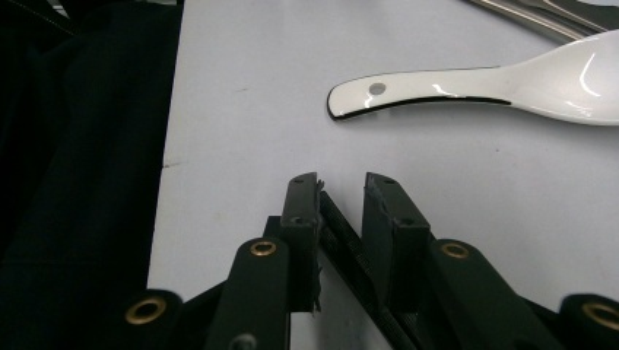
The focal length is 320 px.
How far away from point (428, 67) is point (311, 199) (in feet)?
0.326

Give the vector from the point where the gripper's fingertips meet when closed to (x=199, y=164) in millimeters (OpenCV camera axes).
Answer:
(-51, -11, 8)

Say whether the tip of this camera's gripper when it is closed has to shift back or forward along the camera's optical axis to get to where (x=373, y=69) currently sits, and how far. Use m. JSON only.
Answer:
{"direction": "forward", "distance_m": 0.029}

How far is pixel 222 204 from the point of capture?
0.103 meters

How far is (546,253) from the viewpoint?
0.352ft

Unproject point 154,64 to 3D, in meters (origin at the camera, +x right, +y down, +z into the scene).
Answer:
(-0.078, -0.056, 0.159)

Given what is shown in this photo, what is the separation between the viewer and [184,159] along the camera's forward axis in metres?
0.126

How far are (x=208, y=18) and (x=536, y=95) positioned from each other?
0.151 meters

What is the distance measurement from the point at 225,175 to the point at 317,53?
72 millimetres

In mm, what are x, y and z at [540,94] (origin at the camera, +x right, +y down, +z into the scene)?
(90, -31, 122)

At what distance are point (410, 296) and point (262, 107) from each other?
8.7 cm

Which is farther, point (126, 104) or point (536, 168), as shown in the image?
point (126, 104)

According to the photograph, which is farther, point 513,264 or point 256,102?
point 256,102

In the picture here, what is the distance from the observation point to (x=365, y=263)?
3.53 inches

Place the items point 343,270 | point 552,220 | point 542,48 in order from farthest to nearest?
point 542,48
point 552,220
point 343,270

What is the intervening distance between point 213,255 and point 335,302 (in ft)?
0.127

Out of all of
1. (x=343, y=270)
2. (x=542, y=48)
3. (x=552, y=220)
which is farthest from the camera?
(x=542, y=48)

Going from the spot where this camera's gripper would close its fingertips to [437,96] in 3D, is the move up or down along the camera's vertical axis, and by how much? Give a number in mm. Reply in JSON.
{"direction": "up", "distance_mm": 36}

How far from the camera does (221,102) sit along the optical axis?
129 mm

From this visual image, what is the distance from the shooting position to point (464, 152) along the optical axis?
0.408 ft

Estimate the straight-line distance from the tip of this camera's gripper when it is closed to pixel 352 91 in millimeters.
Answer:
37

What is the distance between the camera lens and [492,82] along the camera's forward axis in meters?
0.123

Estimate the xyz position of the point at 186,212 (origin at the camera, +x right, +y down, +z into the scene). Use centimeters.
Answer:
(-4.1, 1.2, 10.5)

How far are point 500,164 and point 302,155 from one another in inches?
3.02

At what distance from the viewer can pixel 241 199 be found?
0.104 meters

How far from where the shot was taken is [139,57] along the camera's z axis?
0.530 ft
